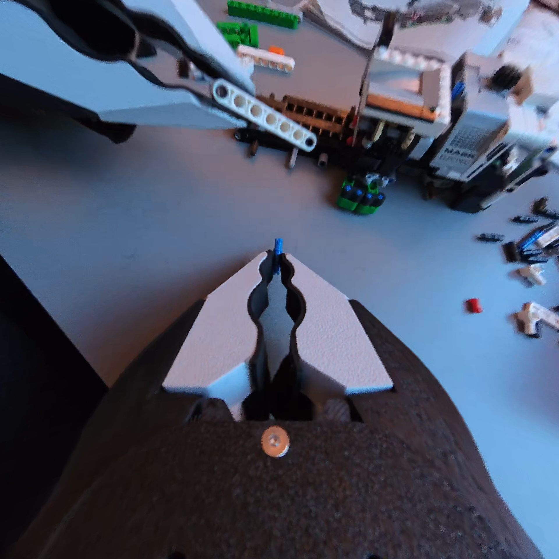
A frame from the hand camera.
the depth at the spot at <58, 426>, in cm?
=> I'd say 14.3cm.
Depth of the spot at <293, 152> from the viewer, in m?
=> I'd estimate 0.187m.
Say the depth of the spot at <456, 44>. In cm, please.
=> The spot at <456, 44> sits about 21.1cm away.
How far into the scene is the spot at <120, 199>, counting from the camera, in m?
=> Close to 0.173m.
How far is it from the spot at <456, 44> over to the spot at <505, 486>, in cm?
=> About 34.1cm.
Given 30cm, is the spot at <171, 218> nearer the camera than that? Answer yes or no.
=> yes
